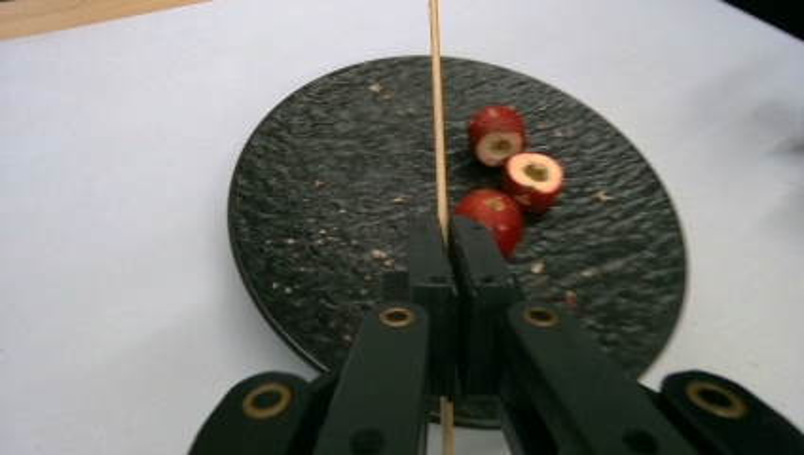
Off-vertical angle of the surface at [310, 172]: 77 degrees
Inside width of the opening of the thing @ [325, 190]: 193 mm
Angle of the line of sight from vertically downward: 36 degrees
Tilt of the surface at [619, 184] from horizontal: 19 degrees
